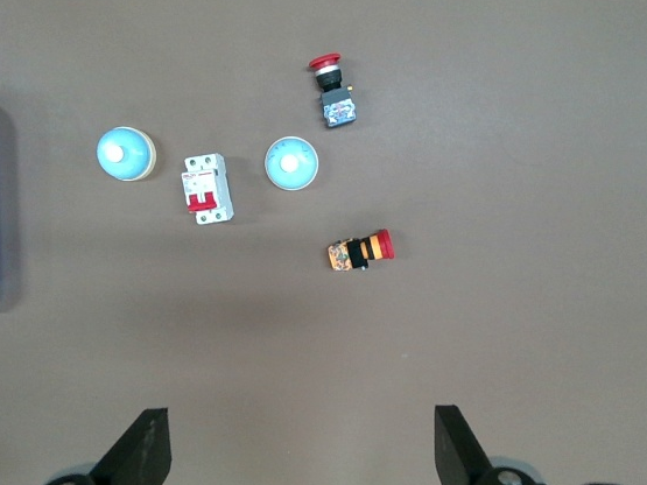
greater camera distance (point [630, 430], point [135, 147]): point [630, 430]
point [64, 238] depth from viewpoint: 57.5 cm
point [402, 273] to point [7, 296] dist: 51.4 cm
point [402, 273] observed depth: 57.6 cm
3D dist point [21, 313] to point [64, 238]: 12.0 cm
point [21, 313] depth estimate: 59.2 cm
